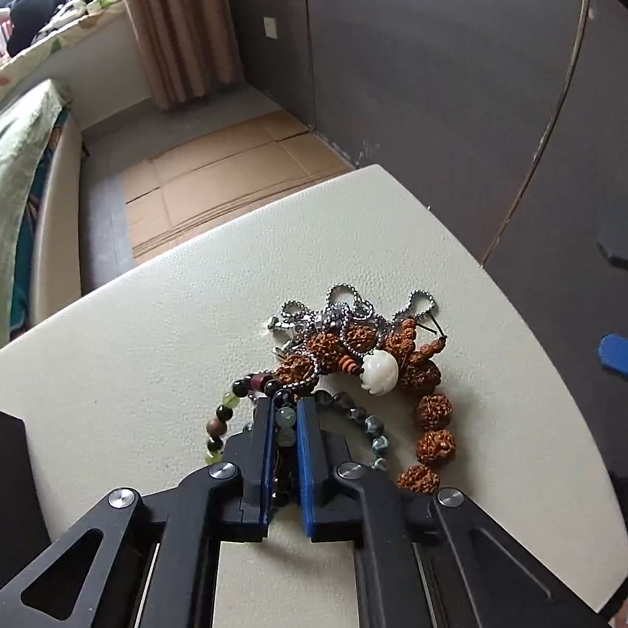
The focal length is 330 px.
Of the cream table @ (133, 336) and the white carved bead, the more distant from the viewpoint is the cream table.
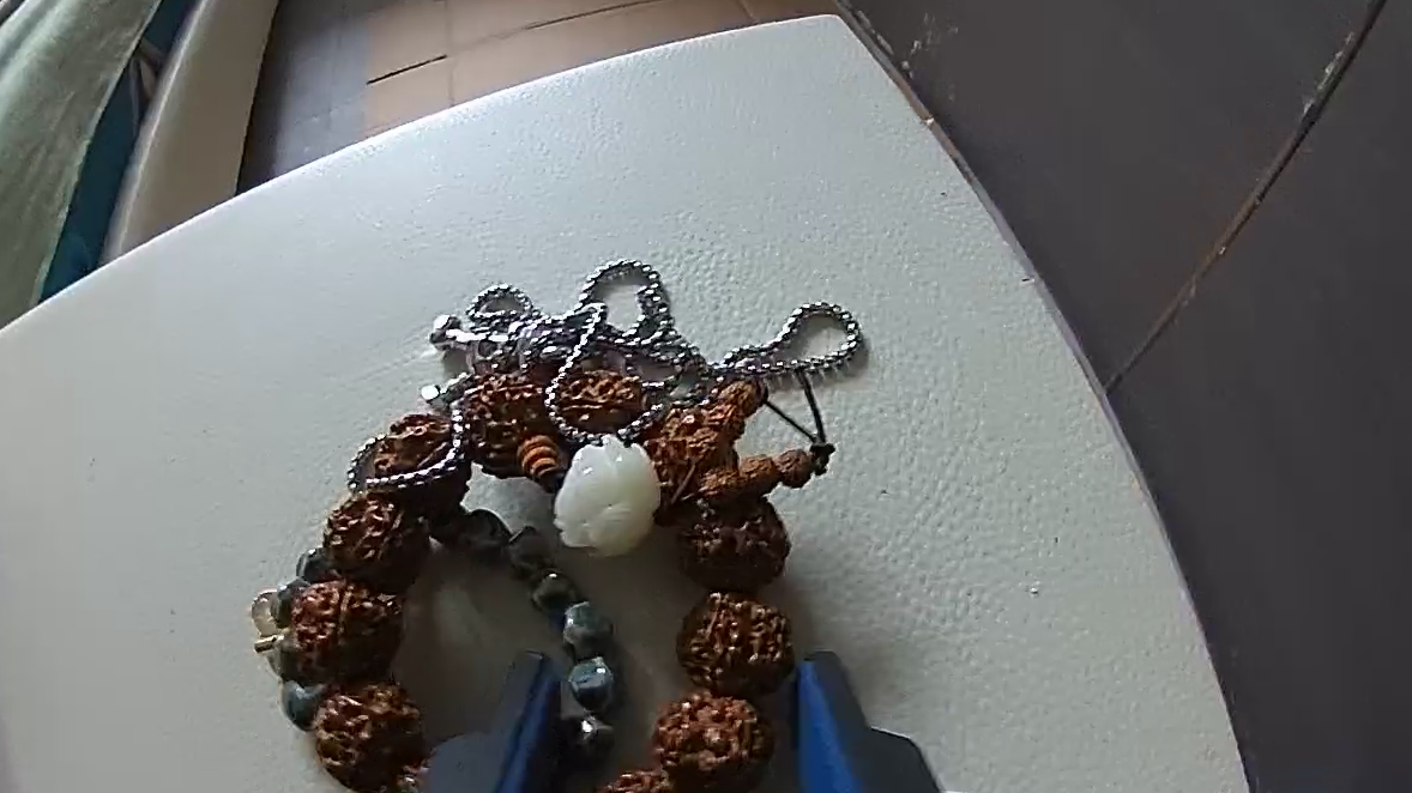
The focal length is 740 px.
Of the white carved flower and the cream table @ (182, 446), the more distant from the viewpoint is the cream table.
